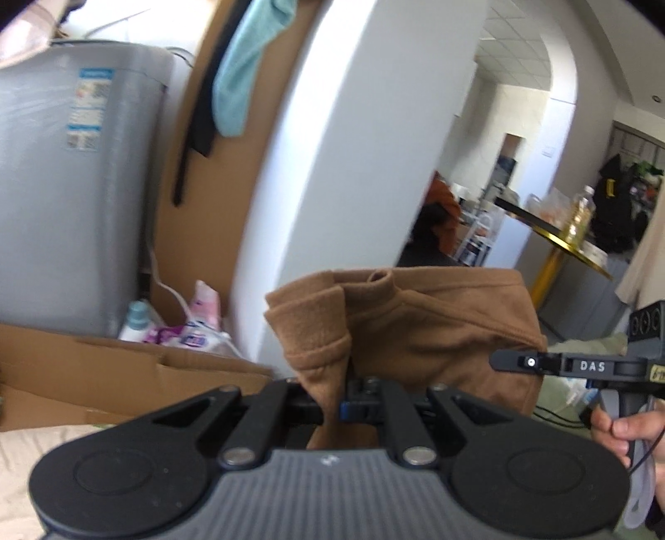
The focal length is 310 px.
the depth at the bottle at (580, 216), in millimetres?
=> ~729 millimetres
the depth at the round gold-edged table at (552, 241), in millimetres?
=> ~807 millimetres
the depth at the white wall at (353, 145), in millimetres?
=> ~436 millimetres
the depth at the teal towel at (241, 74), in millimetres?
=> ~513 millimetres
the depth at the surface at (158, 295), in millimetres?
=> ~751 millimetres
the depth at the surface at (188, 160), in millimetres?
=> ~615 millimetres
